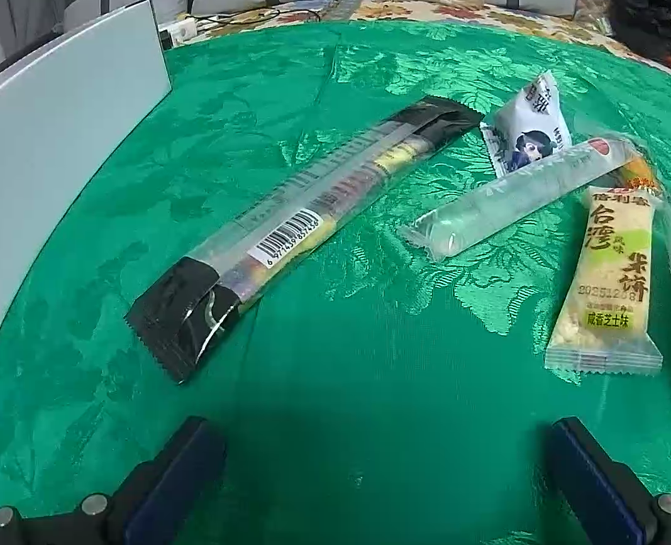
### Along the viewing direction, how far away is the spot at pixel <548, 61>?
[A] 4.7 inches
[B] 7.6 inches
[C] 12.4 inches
C

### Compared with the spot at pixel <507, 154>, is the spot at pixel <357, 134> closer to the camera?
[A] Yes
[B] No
B

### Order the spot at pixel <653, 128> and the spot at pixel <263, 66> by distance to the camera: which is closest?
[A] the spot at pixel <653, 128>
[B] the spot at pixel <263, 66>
A

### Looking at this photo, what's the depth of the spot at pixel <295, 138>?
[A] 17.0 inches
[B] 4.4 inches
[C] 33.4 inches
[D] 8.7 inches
D

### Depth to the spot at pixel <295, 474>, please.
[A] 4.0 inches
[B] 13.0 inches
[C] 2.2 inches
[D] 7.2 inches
A

